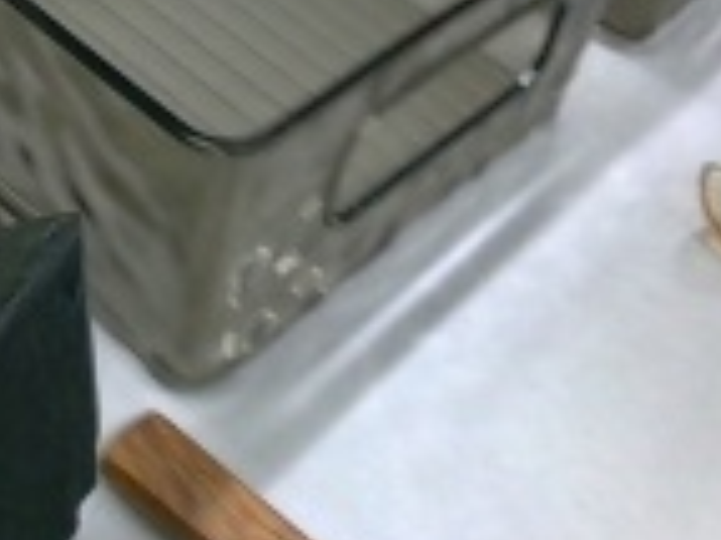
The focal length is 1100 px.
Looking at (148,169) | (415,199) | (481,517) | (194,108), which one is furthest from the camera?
(194,108)

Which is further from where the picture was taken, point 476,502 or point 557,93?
point 557,93

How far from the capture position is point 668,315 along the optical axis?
0.275 metres

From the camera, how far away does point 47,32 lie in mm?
189

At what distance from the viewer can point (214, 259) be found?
0.202m

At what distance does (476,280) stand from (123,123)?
0.367 feet

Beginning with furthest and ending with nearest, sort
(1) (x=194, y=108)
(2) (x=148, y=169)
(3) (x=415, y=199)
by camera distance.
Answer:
(1) (x=194, y=108) → (3) (x=415, y=199) → (2) (x=148, y=169)

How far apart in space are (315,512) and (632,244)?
11.8cm

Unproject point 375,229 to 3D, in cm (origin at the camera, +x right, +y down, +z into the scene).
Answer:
(0.4, -0.9, 25.1)

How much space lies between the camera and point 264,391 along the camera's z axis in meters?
0.240

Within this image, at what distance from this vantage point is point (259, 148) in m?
0.180

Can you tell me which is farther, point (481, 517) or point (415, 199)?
point (415, 199)

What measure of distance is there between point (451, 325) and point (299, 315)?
0.036 metres

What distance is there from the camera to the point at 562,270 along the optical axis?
0.278 metres

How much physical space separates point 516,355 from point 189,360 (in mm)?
79

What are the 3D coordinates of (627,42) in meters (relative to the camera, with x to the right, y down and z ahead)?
(0.086, -0.073, 0.345)

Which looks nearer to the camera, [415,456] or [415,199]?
[415,456]

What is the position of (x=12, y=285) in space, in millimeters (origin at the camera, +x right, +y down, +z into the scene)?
(-26, 1, 83)

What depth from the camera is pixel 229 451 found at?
22.9cm

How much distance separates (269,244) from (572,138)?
130 millimetres

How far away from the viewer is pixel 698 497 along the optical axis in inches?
9.58

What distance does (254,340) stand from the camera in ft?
0.781

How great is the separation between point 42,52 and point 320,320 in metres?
0.091
